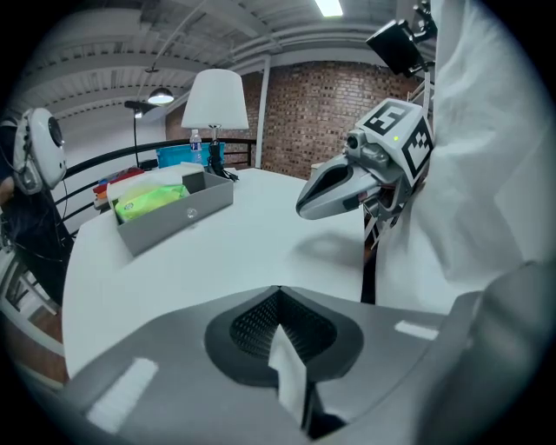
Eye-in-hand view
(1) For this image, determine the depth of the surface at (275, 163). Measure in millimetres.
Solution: 2375mm
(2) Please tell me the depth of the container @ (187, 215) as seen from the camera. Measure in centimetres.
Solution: 21.8cm
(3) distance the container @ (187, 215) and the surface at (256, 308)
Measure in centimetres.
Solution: 22.2cm
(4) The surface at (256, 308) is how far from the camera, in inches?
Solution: 2.9in
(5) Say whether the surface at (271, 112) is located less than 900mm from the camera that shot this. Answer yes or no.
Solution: no
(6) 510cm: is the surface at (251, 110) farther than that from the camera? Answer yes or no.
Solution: no
